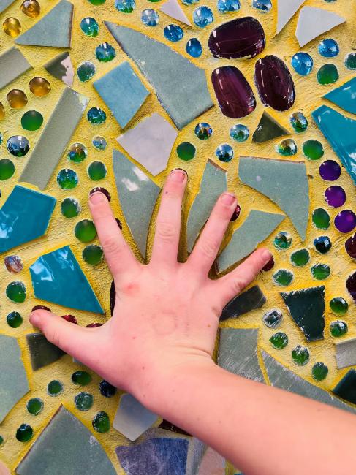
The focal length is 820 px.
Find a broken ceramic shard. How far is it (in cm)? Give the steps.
Pixel: (134, 197)
Edges: (118, 150), (145, 258)
Span in the image = √((145 - 118)² + (258 - 150)²) = 111 px
Actual span ≈ 8.2 cm
Distance from the camera = focal length × actual span / span in the image = 820 × 8.2 / 111 = 60.6 cm
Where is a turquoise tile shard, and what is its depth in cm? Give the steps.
Pixel: (167, 74)
Edges: (109, 22), (202, 112)
Span in the image = √((202 - 109)² + (112 - 22)²) = 129 px
Actual span ≈ 9.5 cm
Distance from the camera = focal length × actual span / span in the image = 820 × 9.5 / 129 = 60.4 cm
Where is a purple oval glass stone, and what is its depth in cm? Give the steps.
Pixel: (274, 83)
Edges: (264, 56), (285, 109)
Span in the image = √((285 - 264)² + (109 - 56)²) = 57 px
Actual span ≈ 4.3 cm
Distance from the camera = focal length × actual span / span in the image = 820 × 4.3 / 57 = 61.9 cm
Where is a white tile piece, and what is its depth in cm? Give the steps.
Pixel: (150, 142)
Edges: (147, 169), (154, 112)
Span in the image = √((154 - 147)² + (169 - 112)²) = 57 px
Actual span ≈ 4.2 cm
Distance from the camera = focal length × actual span / span in the image = 820 × 4.2 / 57 = 60.4 cm
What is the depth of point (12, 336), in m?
0.599
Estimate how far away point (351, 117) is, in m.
0.615
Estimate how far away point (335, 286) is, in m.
0.626
